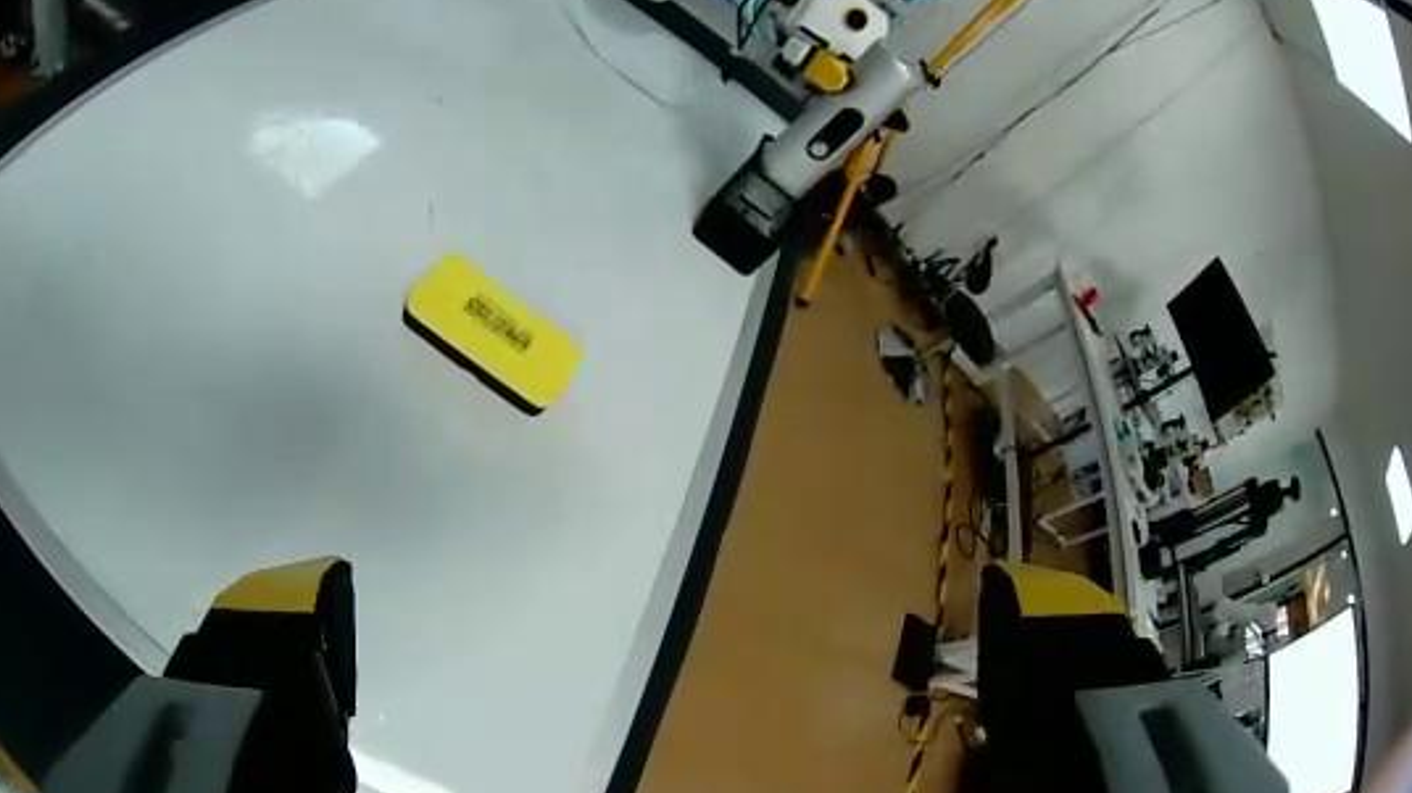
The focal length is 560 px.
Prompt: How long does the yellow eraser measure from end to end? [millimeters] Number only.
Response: 108

